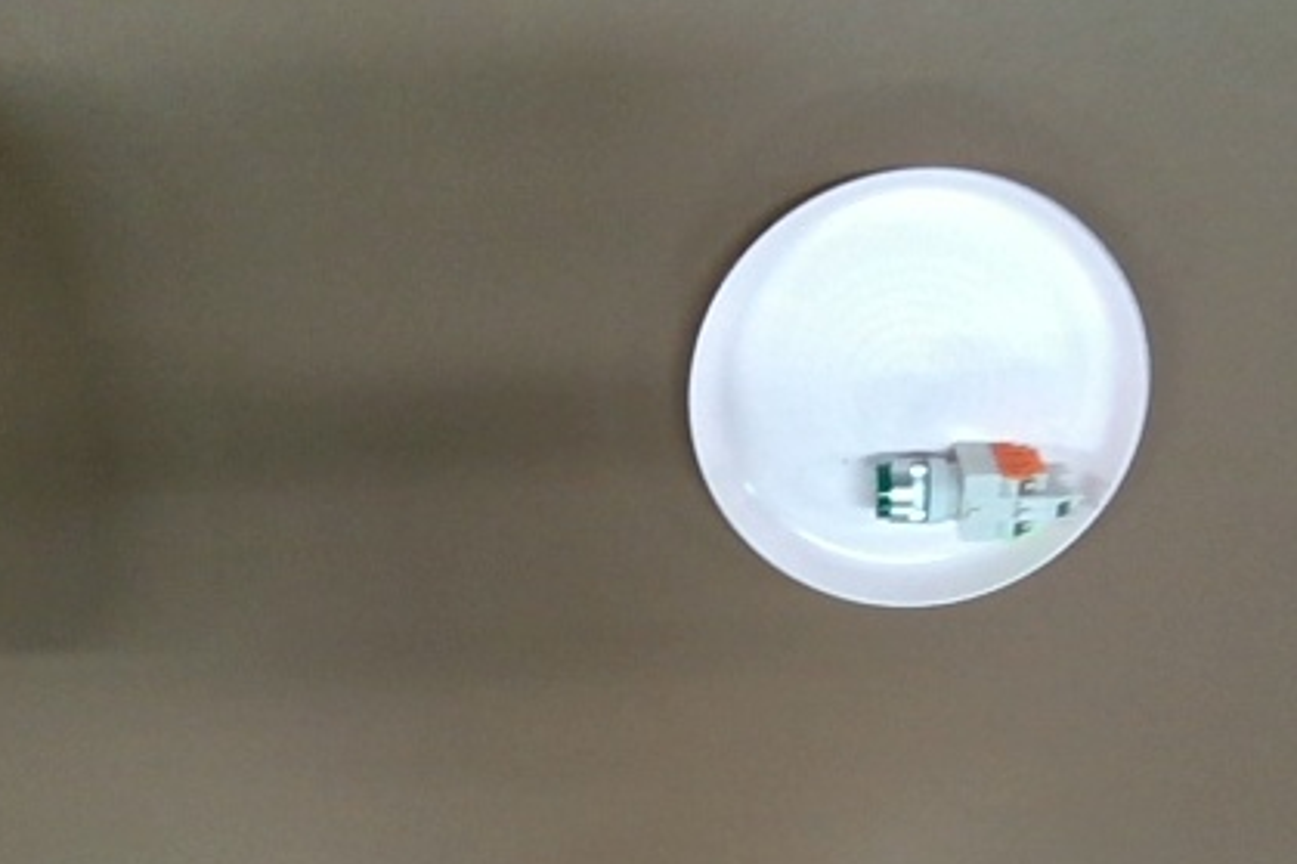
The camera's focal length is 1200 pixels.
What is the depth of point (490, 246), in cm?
47.3
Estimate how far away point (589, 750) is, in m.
0.58
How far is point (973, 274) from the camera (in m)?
0.47
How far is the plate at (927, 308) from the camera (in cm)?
49.1
